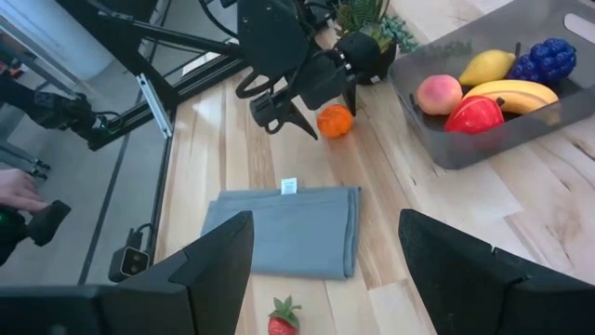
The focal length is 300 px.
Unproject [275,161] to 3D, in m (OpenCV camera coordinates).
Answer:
(-0.038, -0.013, 0.489)

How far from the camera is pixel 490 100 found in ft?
1.049

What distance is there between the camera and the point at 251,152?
528mm

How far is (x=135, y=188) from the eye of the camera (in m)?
2.181

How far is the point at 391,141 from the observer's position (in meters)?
0.413

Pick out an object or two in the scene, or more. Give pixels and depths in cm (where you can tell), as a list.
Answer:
- clear-grey tupperware (503, 140)
- folded cloth (283, 231): 39.5 cm
- strawberry (283, 319): 31.2 cm

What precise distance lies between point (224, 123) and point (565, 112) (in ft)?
1.717

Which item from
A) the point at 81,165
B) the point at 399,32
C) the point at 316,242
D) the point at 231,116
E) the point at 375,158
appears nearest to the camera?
the point at 316,242

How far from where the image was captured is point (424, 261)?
0.089 metres

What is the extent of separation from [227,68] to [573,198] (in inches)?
25.77

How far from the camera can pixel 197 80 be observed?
2.412 ft

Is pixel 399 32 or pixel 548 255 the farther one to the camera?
pixel 399 32

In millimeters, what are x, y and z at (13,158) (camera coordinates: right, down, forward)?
(-2647, -100, 2769)

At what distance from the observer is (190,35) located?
2.099ft

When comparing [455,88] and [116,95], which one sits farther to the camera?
[116,95]

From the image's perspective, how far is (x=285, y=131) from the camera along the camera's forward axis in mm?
519

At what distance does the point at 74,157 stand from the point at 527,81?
11.777 ft

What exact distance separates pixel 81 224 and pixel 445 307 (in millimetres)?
2738
